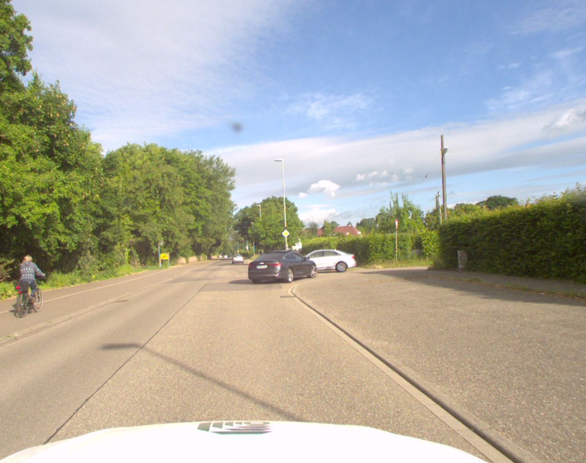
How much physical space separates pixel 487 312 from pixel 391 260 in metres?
20.8

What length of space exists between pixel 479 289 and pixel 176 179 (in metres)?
48.7

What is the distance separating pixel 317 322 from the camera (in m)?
9.48

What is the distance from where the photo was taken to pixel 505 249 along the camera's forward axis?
15696mm

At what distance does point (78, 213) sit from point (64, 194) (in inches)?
67.0

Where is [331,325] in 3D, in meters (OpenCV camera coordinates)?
(0.69, 1.87, 9.10)

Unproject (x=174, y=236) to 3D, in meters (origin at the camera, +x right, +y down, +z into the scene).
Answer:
(-14.76, 0.54, 52.54)

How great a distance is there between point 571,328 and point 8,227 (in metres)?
17.6

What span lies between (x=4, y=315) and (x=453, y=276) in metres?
14.6

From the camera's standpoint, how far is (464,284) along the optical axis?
46.6 feet

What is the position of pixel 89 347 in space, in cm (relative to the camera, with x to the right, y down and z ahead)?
(-360, 200, 728)

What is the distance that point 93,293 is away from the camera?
18.3 meters

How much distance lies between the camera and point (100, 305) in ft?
46.5

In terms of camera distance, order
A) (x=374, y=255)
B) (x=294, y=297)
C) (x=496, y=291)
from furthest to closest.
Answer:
1. (x=374, y=255)
2. (x=294, y=297)
3. (x=496, y=291)

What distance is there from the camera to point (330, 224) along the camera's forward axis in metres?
32.5

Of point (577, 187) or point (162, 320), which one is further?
point (577, 187)

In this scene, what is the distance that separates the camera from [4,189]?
1521cm

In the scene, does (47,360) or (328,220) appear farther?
(328,220)

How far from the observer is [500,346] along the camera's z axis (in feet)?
21.7

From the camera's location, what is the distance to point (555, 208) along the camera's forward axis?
13553 mm

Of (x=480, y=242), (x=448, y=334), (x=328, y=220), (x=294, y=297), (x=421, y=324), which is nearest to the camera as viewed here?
(x=448, y=334)

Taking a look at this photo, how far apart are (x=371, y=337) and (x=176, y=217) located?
4671cm
